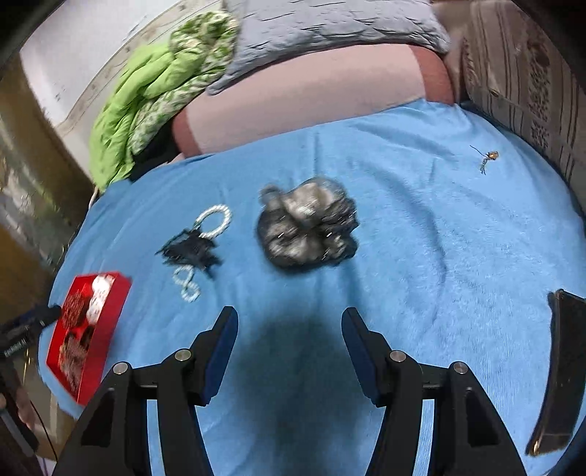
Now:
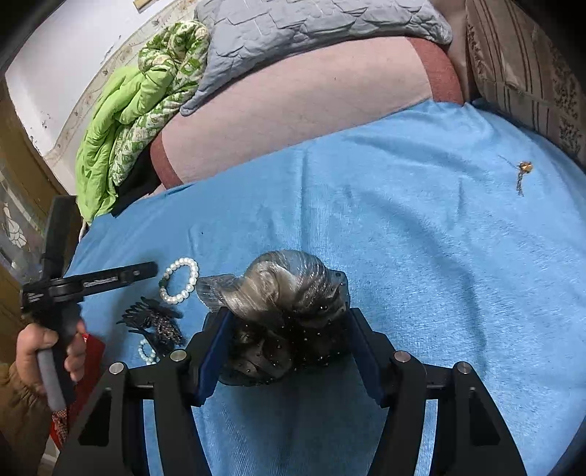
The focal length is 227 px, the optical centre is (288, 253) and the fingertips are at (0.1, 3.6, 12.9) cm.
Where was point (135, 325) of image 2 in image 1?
[170, 258]
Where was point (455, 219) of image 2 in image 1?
[426, 183]
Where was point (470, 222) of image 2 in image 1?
[437, 185]
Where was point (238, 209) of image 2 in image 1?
[262, 171]
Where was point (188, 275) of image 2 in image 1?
[221, 218]
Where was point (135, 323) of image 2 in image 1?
[170, 256]
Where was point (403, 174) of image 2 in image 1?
[392, 153]
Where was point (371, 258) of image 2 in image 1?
[365, 203]
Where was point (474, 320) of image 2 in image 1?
[435, 240]
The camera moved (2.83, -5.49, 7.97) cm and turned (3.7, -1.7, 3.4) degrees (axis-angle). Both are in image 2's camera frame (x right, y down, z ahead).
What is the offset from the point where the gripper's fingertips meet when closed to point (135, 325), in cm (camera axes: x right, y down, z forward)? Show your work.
In image 1: (170, 258)
Lens distortion: too large to triangulate
Depth by eye ≈ 19.9 cm
Right of the camera ≈ -16.9 cm
Down from the camera ≈ 7.9 cm
From the fingertips = (right, down, depth) - fingertips = (-16.9, 7.9, 19.9) - (0.1, 3.6, 12.9) = (-17.0, 4.3, 7.0) cm
Between the fingers? no
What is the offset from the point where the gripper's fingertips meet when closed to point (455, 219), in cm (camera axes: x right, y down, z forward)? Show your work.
In image 1: (426, 183)
Lens distortion: too large to triangulate
Depth by eye ≈ 16.2 cm
Right of the camera ≈ 15.0 cm
Down from the camera ≈ -3.1 cm
From the fingertips = (right, down, depth) - fingertips = (15.0, -3.1, 16.2) - (0.1, 3.6, 12.9) = (14.9, -6.7, 3.3) cm
Between the fingers? no
